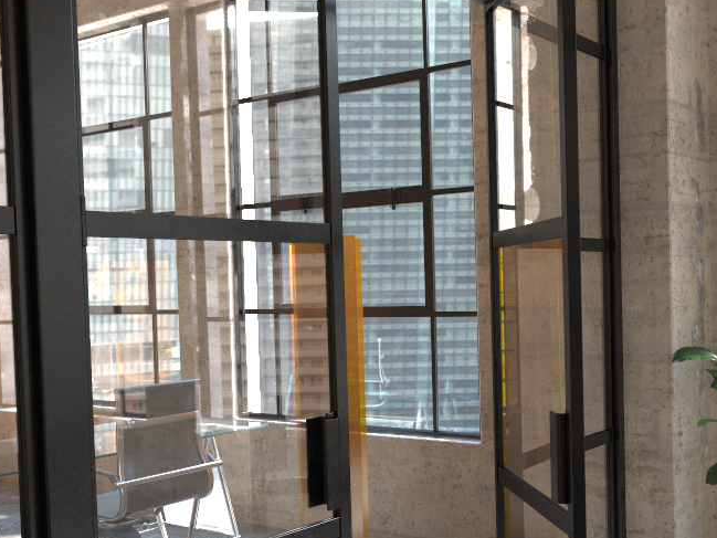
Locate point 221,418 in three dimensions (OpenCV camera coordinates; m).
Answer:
(-0.31, 0.34, 2.22)

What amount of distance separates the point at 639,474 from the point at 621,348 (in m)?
0.51

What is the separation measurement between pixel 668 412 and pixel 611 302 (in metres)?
0.49

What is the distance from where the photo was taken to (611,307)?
151 inches

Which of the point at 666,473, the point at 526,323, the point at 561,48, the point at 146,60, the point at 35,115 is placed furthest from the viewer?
the point at 666,473

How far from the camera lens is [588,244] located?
3684 millimetres

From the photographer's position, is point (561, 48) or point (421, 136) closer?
point (561, 48)

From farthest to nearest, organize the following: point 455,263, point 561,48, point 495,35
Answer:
point 455,263 > point 495,35 > point 561,48

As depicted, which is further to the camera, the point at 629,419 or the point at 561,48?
the point at 629,419

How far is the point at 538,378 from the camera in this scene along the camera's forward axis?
268 centimetres

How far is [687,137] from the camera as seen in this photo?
390 cm

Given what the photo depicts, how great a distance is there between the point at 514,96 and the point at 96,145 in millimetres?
1341

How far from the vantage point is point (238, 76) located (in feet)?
7.55

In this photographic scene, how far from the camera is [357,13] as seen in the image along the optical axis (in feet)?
17.6

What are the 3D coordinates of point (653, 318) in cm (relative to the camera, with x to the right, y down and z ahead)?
(116, 19, 377)

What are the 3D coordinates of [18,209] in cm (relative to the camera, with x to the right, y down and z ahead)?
(-62, -11, 184)

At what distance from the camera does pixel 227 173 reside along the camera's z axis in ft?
7.43

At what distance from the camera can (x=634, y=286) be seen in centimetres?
382

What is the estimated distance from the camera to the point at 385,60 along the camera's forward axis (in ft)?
17.2

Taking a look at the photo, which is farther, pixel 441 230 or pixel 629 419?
pixel 441 230

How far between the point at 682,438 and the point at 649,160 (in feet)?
3.62

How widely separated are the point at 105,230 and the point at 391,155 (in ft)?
11.0

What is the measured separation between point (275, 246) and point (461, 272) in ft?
8.74
